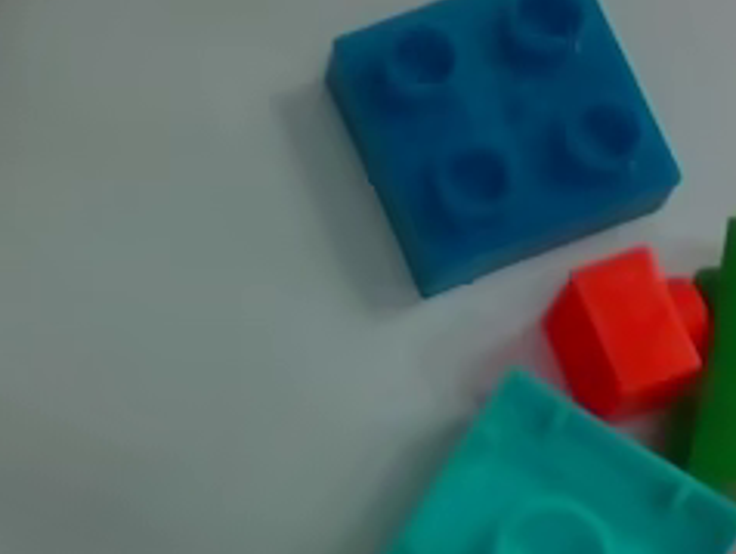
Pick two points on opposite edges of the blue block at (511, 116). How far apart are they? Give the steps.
Physical size ≈ 3.2 cm
Opposite edges: (373, 179), (627, 65)
Apparent size = √((627 - 373)² + (179 - 65)²) = 278 px
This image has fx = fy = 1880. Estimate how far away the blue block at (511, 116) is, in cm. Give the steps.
Depth = focal length · physical size / apparent size = 1880 · 3.2 / 278 = 21.6 cm
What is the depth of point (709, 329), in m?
0.210
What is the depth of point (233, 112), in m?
0.225
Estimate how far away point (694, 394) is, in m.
0.213
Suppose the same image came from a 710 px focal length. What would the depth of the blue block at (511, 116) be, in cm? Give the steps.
Depth = focal length · physical size / apparent size = 710 · 3.2 / 278 = 8.2 cm
